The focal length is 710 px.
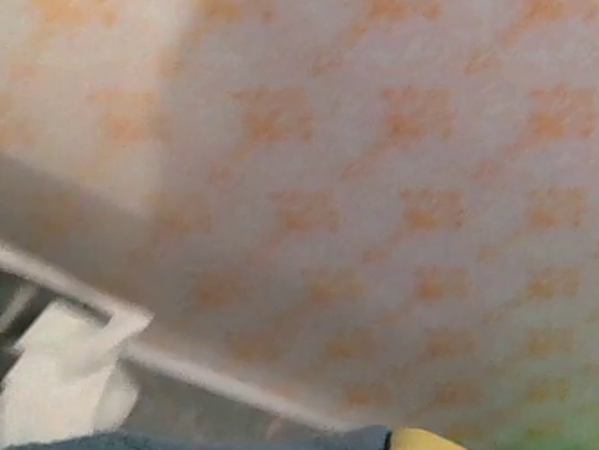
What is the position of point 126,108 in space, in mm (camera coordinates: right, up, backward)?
(-111, 76, -473)

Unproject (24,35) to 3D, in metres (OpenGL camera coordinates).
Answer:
(-0.163, 0.113, -0.436)

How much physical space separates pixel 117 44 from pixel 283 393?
0.408m

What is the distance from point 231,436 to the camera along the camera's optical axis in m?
0.662

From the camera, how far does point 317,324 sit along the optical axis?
2.129 feet

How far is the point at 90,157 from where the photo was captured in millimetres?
508

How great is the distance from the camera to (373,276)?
591 mm

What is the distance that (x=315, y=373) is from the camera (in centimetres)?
71.3

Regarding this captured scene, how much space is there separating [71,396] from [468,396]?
42.1 cm

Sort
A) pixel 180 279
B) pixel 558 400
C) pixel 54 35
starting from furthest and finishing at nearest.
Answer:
pixel 558 400, pixel 180 279, pixel 54 35

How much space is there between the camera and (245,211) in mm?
540

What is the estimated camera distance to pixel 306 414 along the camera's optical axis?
0.727m

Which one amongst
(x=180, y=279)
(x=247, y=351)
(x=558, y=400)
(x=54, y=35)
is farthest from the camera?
(x=558, y=400)

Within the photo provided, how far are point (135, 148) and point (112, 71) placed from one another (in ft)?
0.213

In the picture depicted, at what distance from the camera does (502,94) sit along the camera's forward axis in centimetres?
44.0

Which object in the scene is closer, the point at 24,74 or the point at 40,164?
the point at 24,74

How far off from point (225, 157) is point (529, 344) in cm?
35.0

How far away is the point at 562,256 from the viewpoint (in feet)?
1.823

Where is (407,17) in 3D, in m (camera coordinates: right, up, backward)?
(0.063, 0.121, -0.405)

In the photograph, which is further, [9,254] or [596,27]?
[9,254]

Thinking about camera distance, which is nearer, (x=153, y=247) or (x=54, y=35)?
(x=54, y=35)

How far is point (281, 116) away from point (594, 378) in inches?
17.76

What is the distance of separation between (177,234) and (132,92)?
0.454ft
